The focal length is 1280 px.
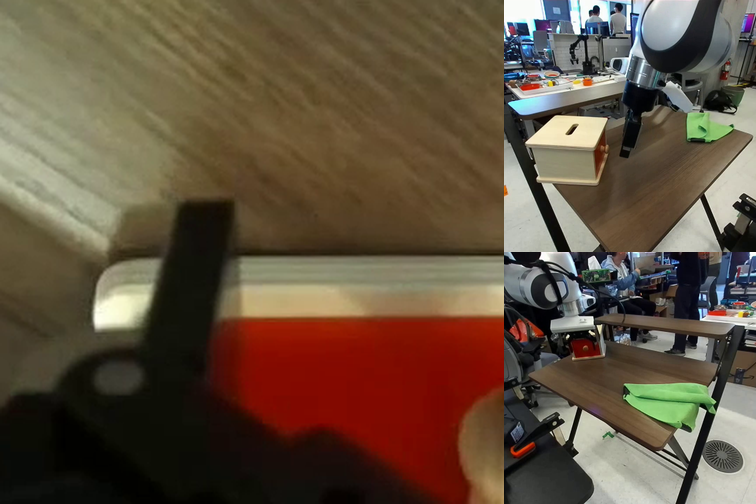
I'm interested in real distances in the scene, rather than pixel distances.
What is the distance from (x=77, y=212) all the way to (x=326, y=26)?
0.06m

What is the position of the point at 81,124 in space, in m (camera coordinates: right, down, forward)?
(-0.030, -0.023, 0.234)

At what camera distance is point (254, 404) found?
224 mm

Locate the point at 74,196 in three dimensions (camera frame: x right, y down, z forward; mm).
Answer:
(-33, -11, 245)

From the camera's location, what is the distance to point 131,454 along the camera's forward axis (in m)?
0.11

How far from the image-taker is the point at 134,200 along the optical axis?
0.24 meters

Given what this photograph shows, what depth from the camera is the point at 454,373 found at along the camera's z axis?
0.23 metres

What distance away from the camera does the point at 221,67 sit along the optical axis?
0.23 m

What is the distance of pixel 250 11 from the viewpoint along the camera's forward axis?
0.22 m

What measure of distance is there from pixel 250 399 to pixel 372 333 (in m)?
0.03

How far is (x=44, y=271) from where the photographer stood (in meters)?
0.26

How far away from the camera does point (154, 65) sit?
0.23 m

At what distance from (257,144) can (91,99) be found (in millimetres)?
31

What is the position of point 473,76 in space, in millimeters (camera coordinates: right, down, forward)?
(39, -31, 223)

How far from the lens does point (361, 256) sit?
9.91 inches
